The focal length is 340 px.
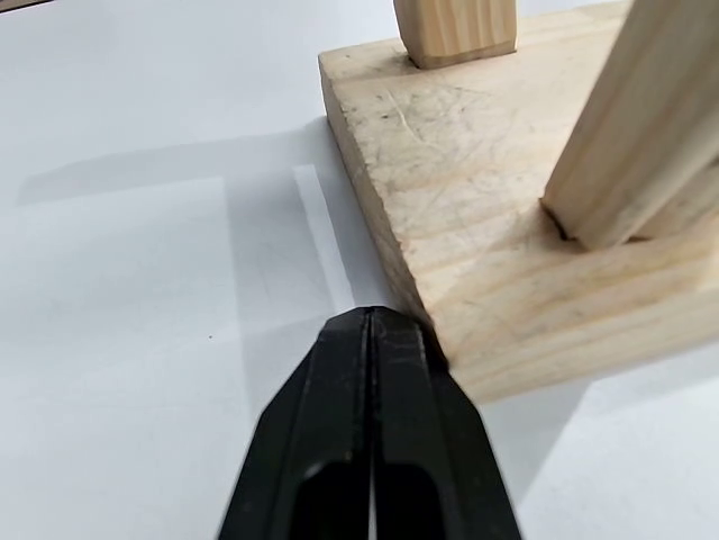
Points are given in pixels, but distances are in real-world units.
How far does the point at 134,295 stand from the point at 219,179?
59 mm

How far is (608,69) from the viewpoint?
0.064 m

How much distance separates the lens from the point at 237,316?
0.359ft

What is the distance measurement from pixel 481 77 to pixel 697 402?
122 mm

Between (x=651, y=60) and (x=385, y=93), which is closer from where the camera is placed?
(x=651, y=60)

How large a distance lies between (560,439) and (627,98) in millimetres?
77

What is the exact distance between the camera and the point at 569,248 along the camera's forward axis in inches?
3.15

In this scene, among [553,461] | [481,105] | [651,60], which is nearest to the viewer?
[651,60]

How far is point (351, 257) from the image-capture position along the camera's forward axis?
0.394ft

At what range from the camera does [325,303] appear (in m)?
0.111

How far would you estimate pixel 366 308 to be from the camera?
0.278 ft

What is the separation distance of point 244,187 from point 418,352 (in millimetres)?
111

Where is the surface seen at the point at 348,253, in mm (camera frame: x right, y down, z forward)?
(-6, -14, 121)

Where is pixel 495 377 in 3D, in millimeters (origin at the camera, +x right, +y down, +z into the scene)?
(30, 19, 79)

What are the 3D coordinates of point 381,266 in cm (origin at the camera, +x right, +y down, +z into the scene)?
(0.5, -0.9, 11.3)

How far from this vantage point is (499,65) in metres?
0.128

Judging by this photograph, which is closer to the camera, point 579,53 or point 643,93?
point 643,93

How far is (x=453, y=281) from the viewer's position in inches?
3.06

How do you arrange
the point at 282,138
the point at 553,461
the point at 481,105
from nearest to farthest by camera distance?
the point at 553,461
the point at 481,105
the point at 282,138

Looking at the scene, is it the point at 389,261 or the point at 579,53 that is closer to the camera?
the point at 389,261

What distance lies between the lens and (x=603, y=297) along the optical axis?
0.251 ft

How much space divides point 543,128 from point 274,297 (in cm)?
9.9

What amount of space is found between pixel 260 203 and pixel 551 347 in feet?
0.374
